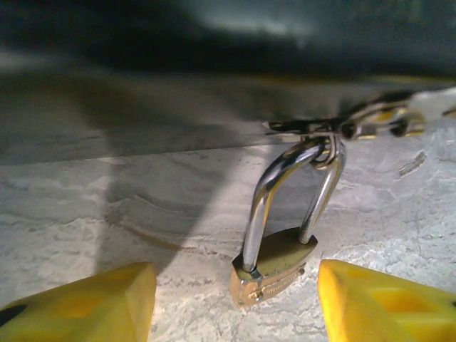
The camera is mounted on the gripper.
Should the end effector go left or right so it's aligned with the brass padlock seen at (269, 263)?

right

